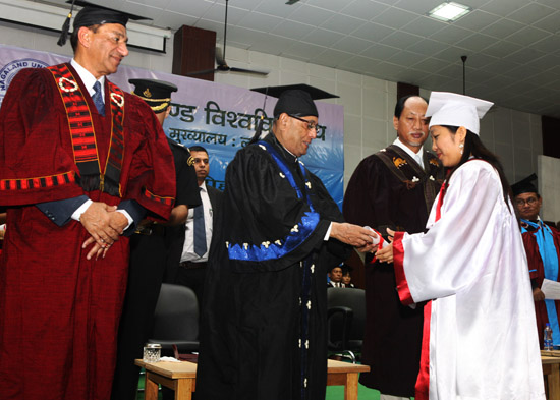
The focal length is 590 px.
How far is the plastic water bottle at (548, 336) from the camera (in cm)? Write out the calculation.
Edges: (548, 322), (548, 350)
Actual size ≈ 25.2 cm
Size in the image = 350 - 322 = 28 px
Distance from the camera = focal length · actual size / size in the image = 590 · 25.2 / 28 = 531.0 cm
